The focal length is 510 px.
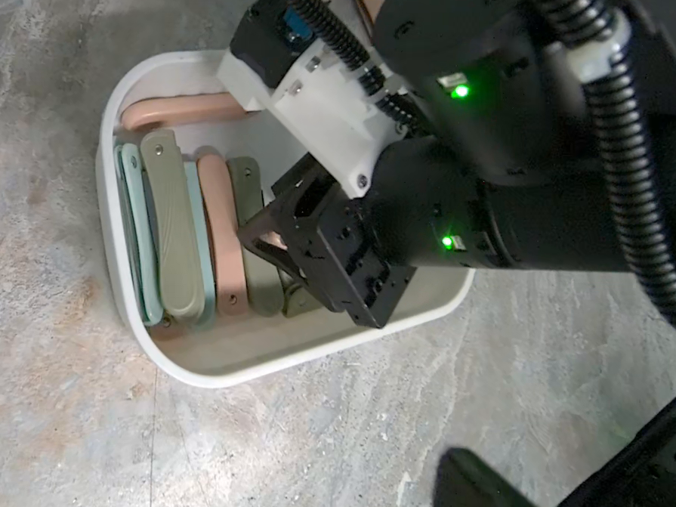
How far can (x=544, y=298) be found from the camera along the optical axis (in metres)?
0.531

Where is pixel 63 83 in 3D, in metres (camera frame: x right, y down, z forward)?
(-0.162, -0.094, 0.265)

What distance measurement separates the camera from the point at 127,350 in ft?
0.933

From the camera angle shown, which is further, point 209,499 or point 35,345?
point 209,499

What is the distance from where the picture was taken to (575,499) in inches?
20.67

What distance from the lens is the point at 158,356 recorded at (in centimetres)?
23.8

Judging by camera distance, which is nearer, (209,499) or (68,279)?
(68,279)

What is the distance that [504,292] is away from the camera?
0.498m

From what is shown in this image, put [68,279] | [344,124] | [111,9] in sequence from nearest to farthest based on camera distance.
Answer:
[344,124], [68,279], [111,9]

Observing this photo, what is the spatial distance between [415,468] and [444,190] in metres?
0.249

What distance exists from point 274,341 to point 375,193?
10.3 cm

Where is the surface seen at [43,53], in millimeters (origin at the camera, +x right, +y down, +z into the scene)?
(-172, -111, 258)

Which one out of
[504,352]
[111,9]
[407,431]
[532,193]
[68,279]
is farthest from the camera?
[504,352]

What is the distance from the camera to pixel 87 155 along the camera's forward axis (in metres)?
0.273

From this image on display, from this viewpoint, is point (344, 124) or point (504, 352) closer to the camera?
point (344, 124)

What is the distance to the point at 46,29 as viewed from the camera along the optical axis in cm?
26.0

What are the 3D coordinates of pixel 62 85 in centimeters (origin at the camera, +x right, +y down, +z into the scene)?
(-16.2, -9.3, 26.5)

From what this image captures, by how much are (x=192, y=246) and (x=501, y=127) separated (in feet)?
0.595

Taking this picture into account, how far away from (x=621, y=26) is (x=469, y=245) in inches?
4.18

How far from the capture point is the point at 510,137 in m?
0.175

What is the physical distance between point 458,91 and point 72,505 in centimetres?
26.5

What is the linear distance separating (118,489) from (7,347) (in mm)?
98

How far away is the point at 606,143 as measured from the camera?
6.15 inches
